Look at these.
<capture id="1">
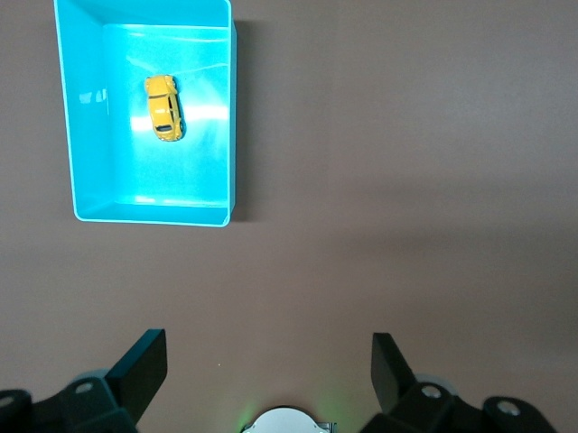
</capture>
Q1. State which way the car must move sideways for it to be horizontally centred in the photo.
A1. Right

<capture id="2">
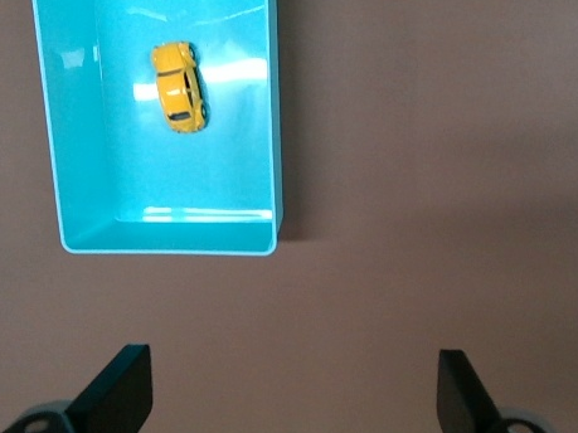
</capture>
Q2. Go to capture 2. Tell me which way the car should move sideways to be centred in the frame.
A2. Right

